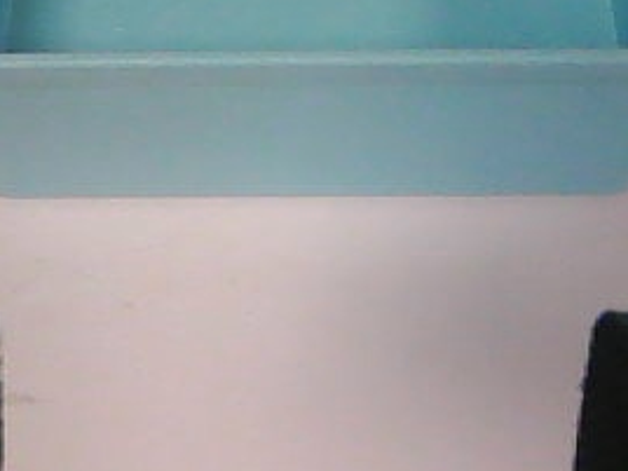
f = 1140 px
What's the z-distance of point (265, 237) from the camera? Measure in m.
0.376
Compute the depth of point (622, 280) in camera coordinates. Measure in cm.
36.8
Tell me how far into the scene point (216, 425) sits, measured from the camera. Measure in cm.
35.3
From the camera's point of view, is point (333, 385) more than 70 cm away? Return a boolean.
False
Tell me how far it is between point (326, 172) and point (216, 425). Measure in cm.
8.4
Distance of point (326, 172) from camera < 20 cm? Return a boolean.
False
